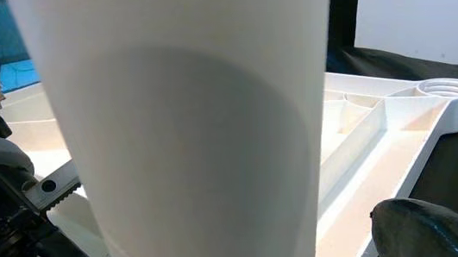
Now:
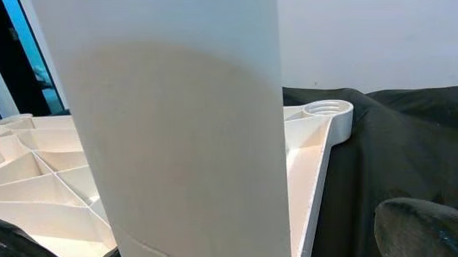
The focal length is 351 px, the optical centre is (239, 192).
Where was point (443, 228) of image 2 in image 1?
on the gripper
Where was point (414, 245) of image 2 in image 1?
on the gripper
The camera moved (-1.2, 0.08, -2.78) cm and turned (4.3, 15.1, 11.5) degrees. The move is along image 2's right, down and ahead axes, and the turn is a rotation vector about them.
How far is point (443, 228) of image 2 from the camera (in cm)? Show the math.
Same point in image 1: it moves with the camera, so can't triangulate
Depth ~ 7.0 cm
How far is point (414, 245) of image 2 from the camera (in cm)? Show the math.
Same point in image 1: it moves with the camera, so can't triangulate
Depth ~ 7.8 cm
